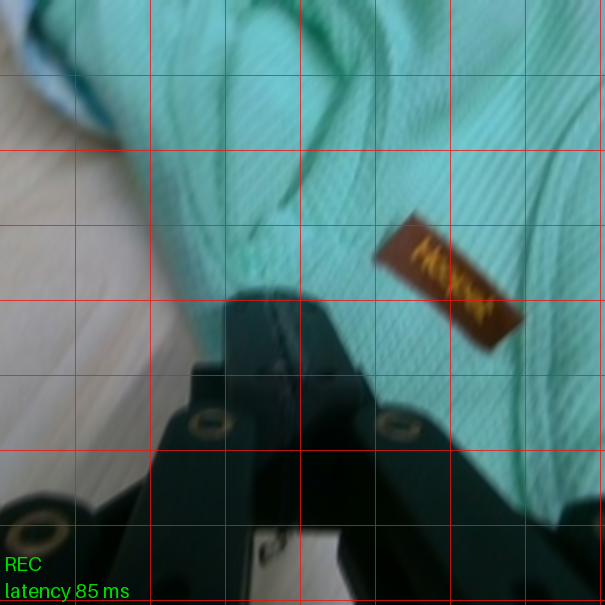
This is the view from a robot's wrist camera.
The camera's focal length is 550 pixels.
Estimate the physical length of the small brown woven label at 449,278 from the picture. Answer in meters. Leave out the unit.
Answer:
0.028
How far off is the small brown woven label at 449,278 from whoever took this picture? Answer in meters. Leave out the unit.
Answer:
0.105
